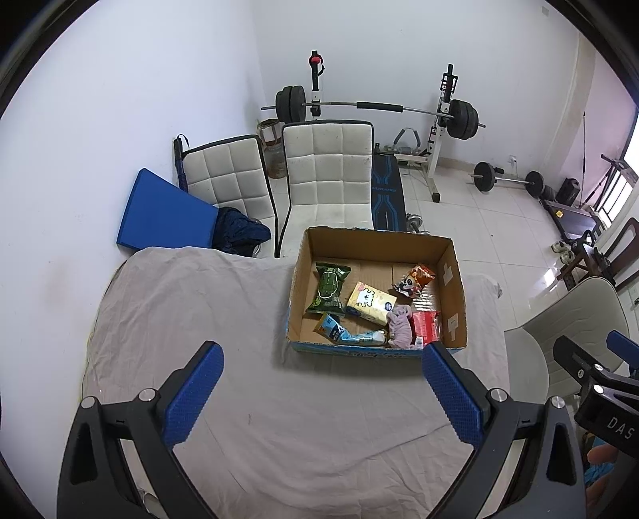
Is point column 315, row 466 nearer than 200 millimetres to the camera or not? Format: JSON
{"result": false}

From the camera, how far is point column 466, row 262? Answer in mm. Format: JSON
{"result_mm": 1456}

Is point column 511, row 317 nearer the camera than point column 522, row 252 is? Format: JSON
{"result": true}

